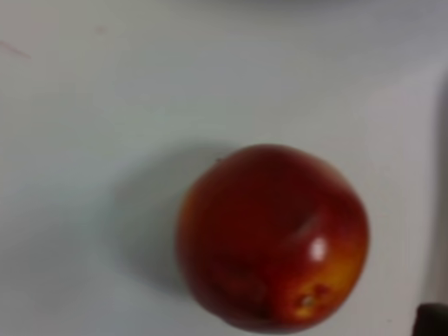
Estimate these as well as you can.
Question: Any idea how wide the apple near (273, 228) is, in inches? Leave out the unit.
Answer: 2.5

